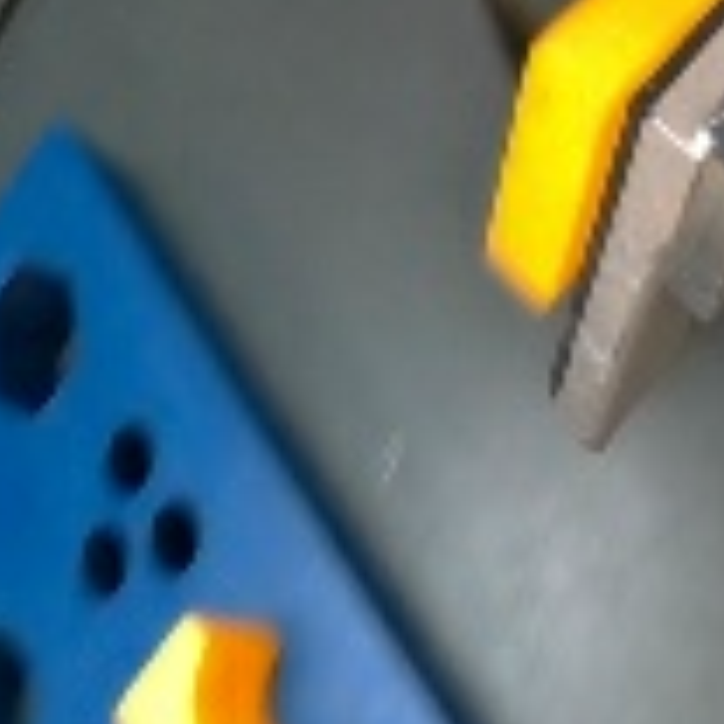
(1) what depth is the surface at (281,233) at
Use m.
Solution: 0.405 metres
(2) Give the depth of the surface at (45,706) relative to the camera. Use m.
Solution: 0.352 metres
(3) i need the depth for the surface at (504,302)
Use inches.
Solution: 14.8 inches
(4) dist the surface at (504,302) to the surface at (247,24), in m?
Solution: 0.135 metres
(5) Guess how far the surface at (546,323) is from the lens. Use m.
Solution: 0.370 metres
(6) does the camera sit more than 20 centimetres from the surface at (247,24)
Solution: yep
